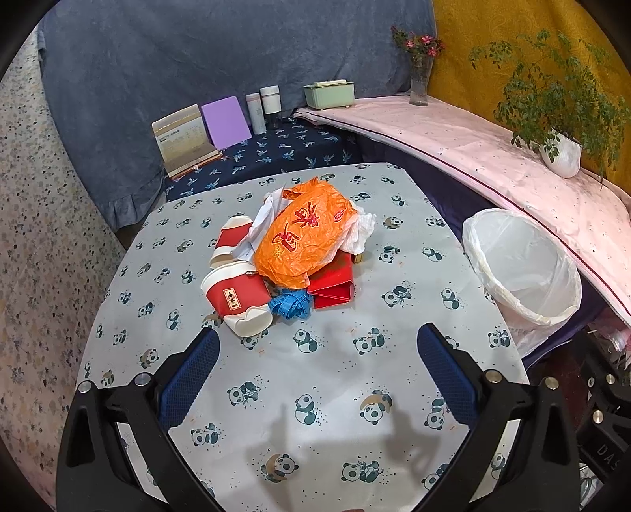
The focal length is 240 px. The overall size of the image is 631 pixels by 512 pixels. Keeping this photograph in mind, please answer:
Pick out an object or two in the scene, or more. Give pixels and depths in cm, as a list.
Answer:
- panda-cloth table (323, 394): 22.1 cm

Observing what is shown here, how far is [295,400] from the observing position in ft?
0.717

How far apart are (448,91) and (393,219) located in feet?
3.558

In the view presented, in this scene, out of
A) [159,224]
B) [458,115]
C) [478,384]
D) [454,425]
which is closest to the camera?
[478,384]

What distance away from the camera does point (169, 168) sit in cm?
73.6

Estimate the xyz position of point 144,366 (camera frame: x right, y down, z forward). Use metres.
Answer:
(-0.238, 0.154, 0.249)

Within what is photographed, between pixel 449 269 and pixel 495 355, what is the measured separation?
14.0cm

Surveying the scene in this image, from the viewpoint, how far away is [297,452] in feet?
0.584

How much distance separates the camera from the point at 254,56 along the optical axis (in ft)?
2.396

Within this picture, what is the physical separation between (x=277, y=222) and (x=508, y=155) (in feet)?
2.337

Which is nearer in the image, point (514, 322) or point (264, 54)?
point (514, 322)

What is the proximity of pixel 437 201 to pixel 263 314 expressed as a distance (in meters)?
0.702

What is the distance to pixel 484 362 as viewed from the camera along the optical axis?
0.209 m

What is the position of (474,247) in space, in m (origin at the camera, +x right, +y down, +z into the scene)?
(0.238, -0.013, 0.309)

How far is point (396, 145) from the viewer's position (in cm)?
59.0

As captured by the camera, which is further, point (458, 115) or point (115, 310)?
point (458, 115)

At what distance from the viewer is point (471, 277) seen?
292 mm

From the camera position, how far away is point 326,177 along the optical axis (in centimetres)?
52.4
